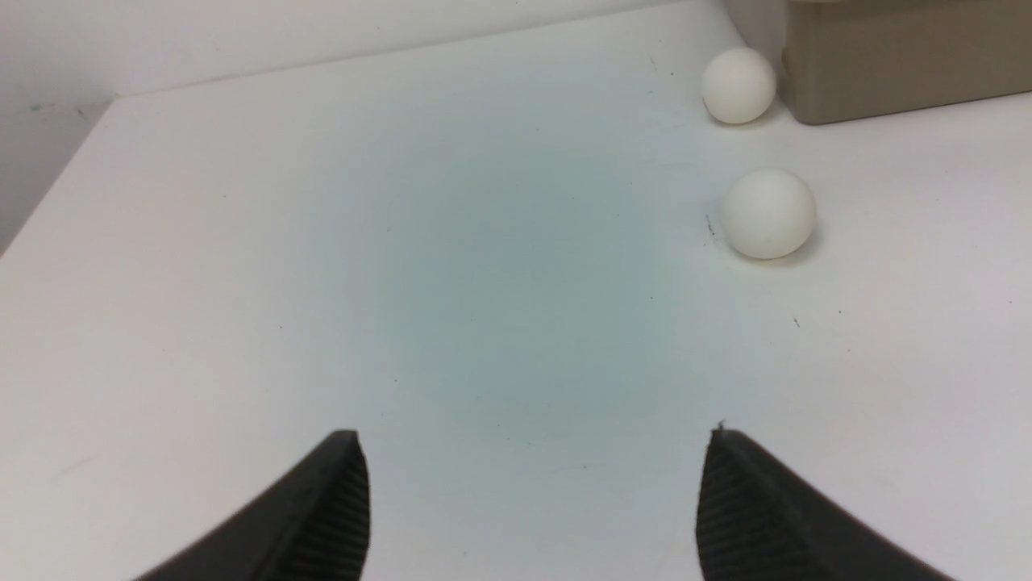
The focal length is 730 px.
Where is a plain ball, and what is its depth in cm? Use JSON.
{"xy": [768, 212], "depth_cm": 30.7}
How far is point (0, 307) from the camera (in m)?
0.403
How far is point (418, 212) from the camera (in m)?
0.407
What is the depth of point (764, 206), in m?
0.307
